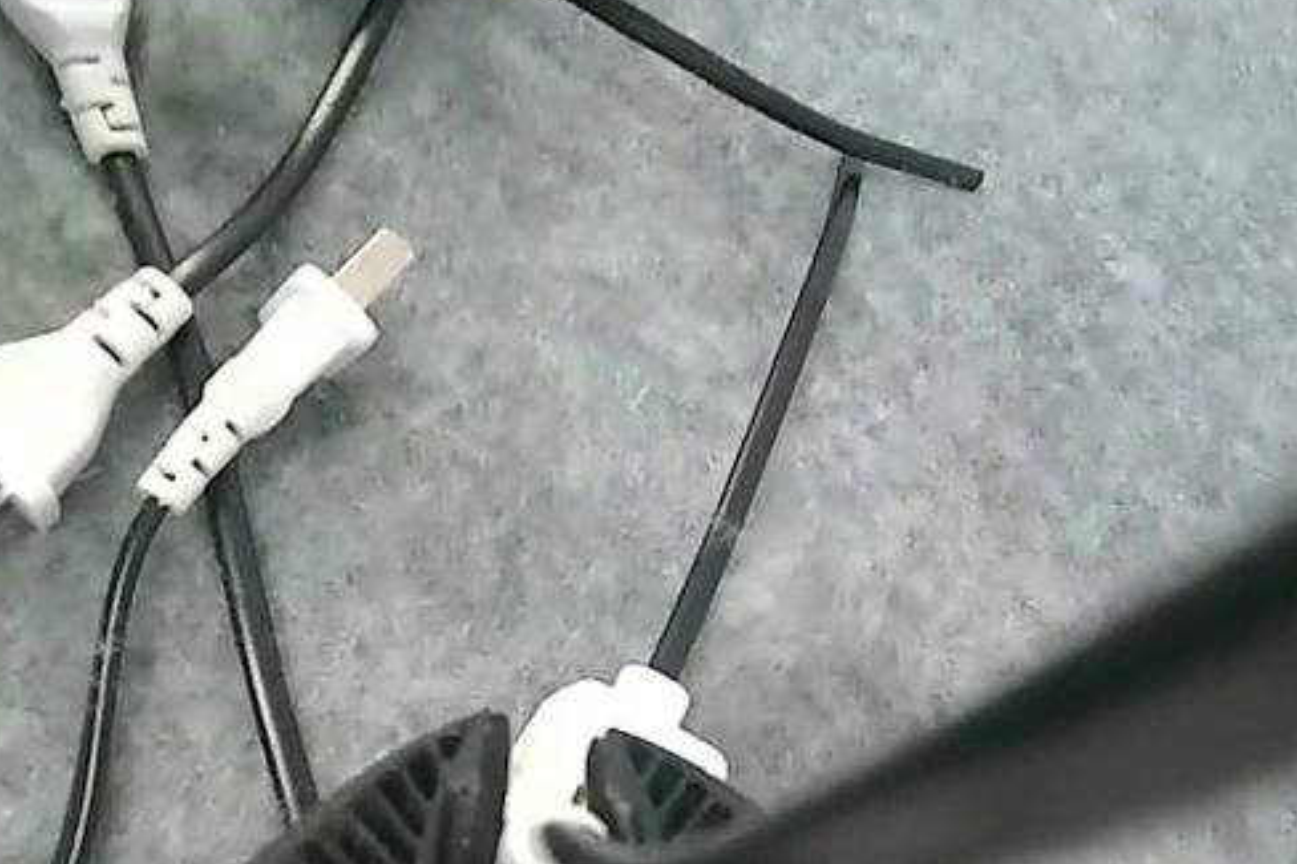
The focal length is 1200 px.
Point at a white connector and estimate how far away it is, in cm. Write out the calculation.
Location: (314, 323)
Opposite edges: (149, 493), (403, 240)
Size in the image = sqrt((403 - 149)^2 + (493 - 240)^2) = 359 px
Real size: about 5.4 cm
Depth = focal length * real size / size in the image = 1200 * 5.4 / 359 = 18.1 cm
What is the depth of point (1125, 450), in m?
0.259
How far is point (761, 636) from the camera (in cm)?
20.8
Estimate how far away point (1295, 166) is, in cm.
31.5
